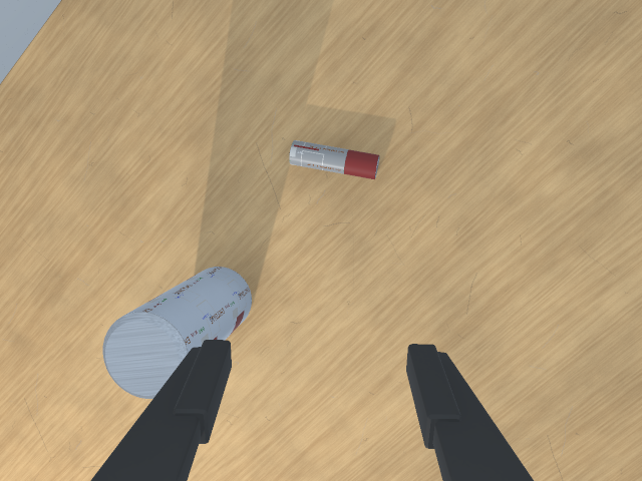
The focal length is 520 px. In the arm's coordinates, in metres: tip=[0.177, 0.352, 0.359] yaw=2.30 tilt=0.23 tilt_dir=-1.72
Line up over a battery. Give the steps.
Battery: at (334, 159)
Going straight down, the gripper lands at: (382, 210)
Error right in the picture: about -0.035 m
Error up in the picture: about 0.037 m
Picture right, in the arm's axes = (cos(yaw), sin(yaw)) = (cos(2.30), sin(2.30)) = (-0.666, 0.746)
Picture up, in the arm's axes = (-sin(yaw), cos(yaw)) = (-0.746, -0.666)
Move = error right * picture right + error up * picture up = -0.035 * (-0.666, 0.746) + 0.037 * (-0.746, -0.666) = (-0.004, -0.051) m
New position = tip + move = (0.177, 0.352) + (-0.004, -0.051) = (0.173, 0.301) m
Length of the move = sqrt((-0.004)^2 + (-0.051)^2) = 0.051 m
Lined up to begin with (within 0.02 m)? 0.051 >= 0.02, so no
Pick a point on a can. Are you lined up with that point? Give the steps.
Can: at (174, 329)
Going straight down, the gripper lands at: (382, 210)
Error right in the picture: about -0.110 m
Error up in the picture: about -0.059 m
Picture right, in the arm's axes = (cos(yaw), sin(yaw)) = (cos(2.30), sin(2.30)) = (-0.666, 0.746)
Picture up, in the arm's axes = (-sin(yaw), cos(yaw)) = (-0.746, -0.666)
Move = error right * picture right + error up * picture up = -0.110 * (-0.666, 0.746) + (-0.059) * (-0.746, -0.666) = (0.117, -0.043) m
New position = tip + move = (0.177, 0.352) + (0.117, -0.043) = (0.294, 0.309) m
Length of the move = sqrt(0.117^2 + (-0.043)^2) = 0.125 m
Lined up (within 0.02 m)? 0.125 >= 0.02, so no
